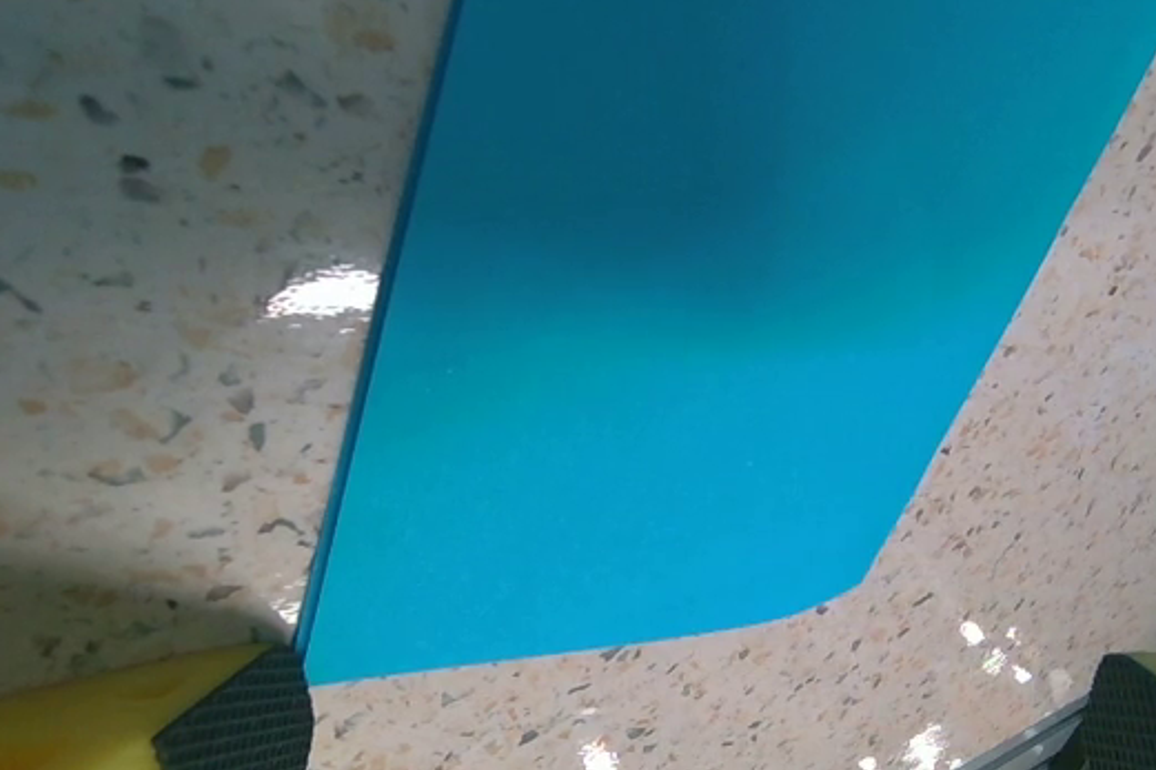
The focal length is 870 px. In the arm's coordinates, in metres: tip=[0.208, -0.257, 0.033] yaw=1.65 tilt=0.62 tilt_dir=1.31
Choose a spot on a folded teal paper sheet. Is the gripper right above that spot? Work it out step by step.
Folded teal paper sheet: pixel (706, 238)
Spot straight below the gripper: (588, 541)
Offset right in the picture ≈ 0.018 m
Offset up in the picture ≈ 0.039 m
Picture right, in the arm's axes = (cos(yaw), sin(yaw)) = (cos(1.65), sin(1.65)) = (-0.079, 0.997)
Picture up, in the arm's axes = (-sin(yaw), cos(yaw)) = (-0.997, -0.079)
Move = offset right * picture right + offset up * picture up = 0.018 * (-0.079, 0.997) + 0.039 * (-0.997, -0.079) = (-0.040, 0.015) m
Goal = tip + move = (0.208, -0.257) + (-0.040, 0.015) = (0.168, -0.242) m
Length of the move = sqrt((-0.040)^2 + 0.015^2) = 0.043 m
Lined up (within 0.02 m)? 0.043 >= 0.02, so no
